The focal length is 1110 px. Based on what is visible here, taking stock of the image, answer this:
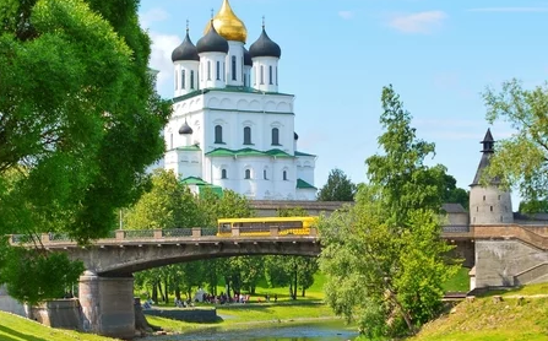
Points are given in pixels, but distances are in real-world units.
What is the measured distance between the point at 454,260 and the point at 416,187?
4.96m

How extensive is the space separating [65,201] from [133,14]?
20.6ft

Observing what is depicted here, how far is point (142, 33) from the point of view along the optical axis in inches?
1180

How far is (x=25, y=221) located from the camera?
22.3m

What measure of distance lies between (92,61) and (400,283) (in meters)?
43.4

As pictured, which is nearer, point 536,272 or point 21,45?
point 21,45

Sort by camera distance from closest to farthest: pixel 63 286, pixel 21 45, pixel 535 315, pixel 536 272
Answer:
1. pixel 21 45
2. pixel 63 286
3. pixel 535 315
4. pixel 536 272

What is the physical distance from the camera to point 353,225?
2557 inches

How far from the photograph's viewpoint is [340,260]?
6327 cm

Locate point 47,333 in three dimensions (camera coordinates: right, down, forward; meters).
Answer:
(-12.52, 8.96, 61.49)

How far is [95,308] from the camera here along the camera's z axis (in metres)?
76.0

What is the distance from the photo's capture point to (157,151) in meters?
27.8

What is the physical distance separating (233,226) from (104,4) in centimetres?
5097

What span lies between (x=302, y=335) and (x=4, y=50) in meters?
55.1

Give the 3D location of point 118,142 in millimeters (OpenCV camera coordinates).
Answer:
(-3710, -657, 26523)

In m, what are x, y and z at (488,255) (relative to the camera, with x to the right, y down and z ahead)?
(13.23, 5.25, 68.62)

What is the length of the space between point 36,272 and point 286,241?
44.3m

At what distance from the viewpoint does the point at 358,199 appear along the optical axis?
2721 inches

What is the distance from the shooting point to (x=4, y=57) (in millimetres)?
20847

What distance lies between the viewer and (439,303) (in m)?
65.6

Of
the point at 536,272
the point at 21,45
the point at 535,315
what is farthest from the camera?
the point at 536,272

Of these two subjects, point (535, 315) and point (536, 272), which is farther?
point (536, 272)

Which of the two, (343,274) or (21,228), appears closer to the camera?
(21,228)
